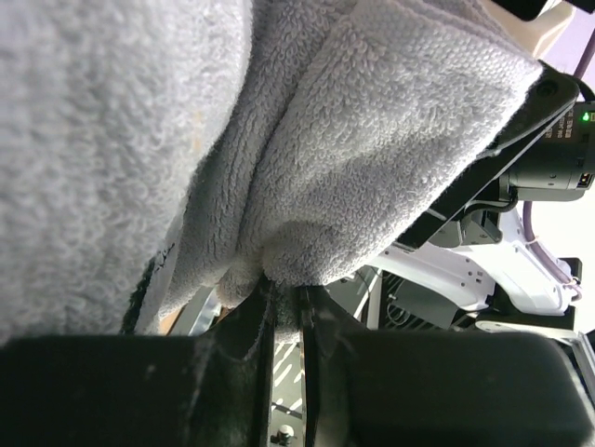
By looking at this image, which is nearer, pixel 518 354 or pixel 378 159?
pixel 518 354

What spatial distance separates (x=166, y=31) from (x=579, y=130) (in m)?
0.246

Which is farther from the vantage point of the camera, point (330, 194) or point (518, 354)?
point (330, 194)

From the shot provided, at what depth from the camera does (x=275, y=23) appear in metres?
0.100

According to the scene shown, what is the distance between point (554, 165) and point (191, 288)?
9.02 inches

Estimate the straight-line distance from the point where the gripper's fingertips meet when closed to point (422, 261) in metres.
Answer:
0.370

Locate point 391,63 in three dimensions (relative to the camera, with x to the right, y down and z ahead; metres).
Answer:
(0.024, -0.042, 0.094)

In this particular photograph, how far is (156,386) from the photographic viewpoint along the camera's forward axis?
3.1 centimetres

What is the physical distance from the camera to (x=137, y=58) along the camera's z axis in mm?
64

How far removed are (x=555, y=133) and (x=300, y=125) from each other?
0.194 metres

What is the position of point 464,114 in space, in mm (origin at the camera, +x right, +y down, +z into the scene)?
(45, -30, 98)

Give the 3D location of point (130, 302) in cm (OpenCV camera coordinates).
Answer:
(-4.0, 1.8, 8.8)

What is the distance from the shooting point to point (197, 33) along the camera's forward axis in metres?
0.074

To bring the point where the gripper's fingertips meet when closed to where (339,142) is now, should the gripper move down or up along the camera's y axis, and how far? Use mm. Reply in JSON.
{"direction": "up", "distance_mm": 42}

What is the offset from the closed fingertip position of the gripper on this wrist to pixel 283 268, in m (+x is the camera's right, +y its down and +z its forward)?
(-0.002, -0.004, -0.025)

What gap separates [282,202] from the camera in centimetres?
12.0

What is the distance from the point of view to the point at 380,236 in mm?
117

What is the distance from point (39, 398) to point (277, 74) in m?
0.097

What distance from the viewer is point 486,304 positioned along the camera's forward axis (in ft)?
1.544

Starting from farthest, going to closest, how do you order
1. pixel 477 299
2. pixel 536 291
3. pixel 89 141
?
pixel 477 299 > pixel 536 291 > pixel 89 141

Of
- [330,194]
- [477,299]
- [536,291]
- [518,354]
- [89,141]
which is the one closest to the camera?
[518,354]

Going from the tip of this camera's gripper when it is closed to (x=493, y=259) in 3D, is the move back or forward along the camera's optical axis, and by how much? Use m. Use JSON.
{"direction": "forward", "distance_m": 0.236}

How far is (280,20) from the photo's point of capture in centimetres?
9.9

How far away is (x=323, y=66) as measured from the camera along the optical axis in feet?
0.327

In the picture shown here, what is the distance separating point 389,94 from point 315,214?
0.044 meters

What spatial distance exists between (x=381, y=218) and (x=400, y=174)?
15mm

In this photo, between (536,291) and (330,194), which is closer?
(330,194)
